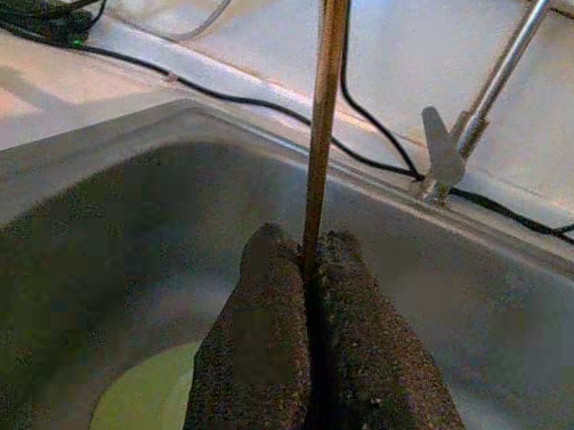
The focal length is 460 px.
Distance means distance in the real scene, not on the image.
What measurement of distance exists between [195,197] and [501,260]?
27.9cm

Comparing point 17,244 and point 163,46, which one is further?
point 163,46

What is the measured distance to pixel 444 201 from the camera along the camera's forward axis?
1.478ft

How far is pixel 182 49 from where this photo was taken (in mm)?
483

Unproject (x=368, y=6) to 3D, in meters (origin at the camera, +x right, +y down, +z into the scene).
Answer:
(0.079, -0.205, 0.448)

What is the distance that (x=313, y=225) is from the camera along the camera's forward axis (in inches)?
3.37

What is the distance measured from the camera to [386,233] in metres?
0.425

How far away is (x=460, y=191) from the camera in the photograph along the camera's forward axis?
1.605 ft

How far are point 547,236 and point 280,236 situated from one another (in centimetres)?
48.0

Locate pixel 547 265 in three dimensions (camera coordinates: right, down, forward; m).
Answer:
(0.236, 0.046, 0.419)

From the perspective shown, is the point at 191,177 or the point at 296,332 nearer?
the point at 296,332

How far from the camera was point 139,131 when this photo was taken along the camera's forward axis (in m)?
0.328

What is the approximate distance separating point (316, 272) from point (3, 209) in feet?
0.519

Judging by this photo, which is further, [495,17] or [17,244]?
[495,17]

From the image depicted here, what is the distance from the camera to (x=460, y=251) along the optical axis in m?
0.421

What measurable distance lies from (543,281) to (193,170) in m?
0.325

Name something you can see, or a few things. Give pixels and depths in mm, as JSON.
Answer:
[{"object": "thin wooden chopstick", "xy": [325, 119], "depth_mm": 79}]

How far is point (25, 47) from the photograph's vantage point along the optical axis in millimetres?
404
